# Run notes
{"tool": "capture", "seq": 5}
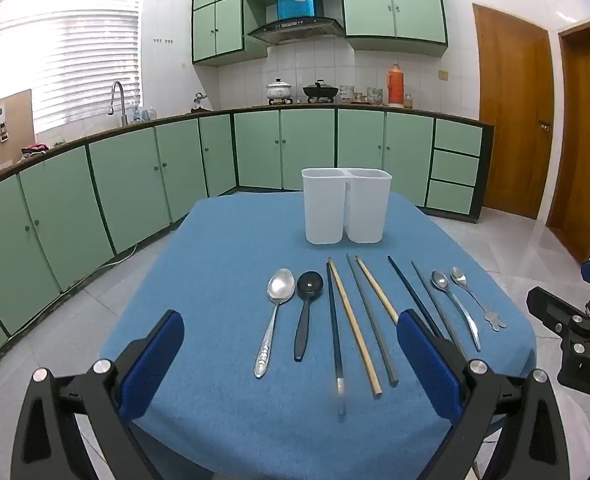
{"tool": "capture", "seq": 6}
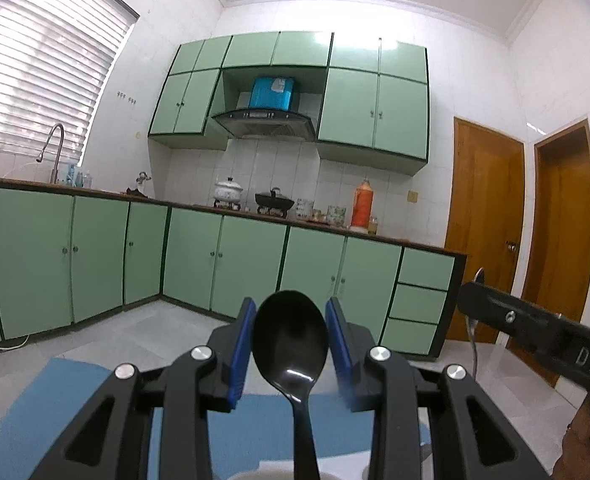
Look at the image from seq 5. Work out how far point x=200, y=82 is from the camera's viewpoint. approx. 224.4cm
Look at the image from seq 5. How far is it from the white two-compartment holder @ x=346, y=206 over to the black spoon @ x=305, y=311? approx. 21.0cm
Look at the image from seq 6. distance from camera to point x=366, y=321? approx. 155.6cm
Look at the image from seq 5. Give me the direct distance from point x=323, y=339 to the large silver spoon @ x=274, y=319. approx. 6.2cm
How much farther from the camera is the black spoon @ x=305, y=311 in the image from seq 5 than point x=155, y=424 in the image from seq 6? 12.2cm
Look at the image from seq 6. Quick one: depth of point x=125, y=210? approx. 134.9cm
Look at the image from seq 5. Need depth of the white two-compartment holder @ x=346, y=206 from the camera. approx. 43.4cm
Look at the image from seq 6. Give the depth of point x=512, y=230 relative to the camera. approx. 181.5cm
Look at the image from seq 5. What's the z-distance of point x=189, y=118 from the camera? approx. 162.9cm
